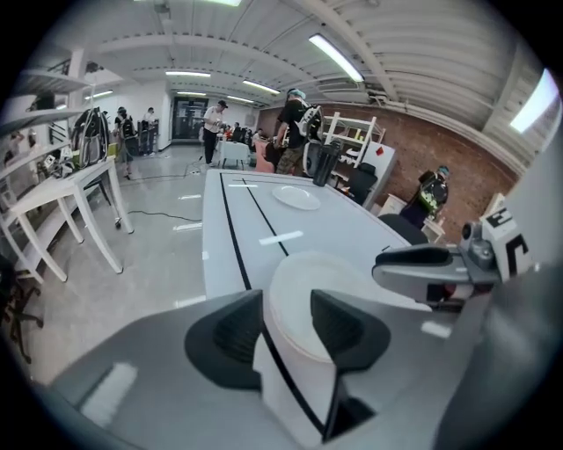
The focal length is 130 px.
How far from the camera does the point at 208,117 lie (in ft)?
7.291

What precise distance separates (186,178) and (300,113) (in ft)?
7.506

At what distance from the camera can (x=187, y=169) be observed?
2537 millimetres

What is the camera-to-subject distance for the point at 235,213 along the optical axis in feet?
0.894

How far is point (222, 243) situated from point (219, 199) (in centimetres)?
15.0

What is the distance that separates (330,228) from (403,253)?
18.7cm

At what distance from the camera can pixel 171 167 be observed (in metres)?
2.434

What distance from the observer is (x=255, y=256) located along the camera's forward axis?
196 mm

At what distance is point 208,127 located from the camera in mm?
2365

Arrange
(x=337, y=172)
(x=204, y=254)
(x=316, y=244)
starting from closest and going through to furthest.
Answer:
(x=204, y=254) → (x=316, y=244) → (x=337, y=172)

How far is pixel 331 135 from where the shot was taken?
2.720m

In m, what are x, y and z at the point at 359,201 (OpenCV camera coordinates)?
(1.271, -0.397, 2.115)

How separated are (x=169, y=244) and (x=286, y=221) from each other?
1.324 m

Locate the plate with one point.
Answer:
[325,280]

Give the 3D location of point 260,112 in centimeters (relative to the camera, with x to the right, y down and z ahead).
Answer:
(-125.1, -563.5, 540.2)

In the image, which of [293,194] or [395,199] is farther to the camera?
[395,199]

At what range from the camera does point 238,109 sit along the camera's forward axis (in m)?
4.762

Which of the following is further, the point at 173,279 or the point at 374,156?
the point at 374,156
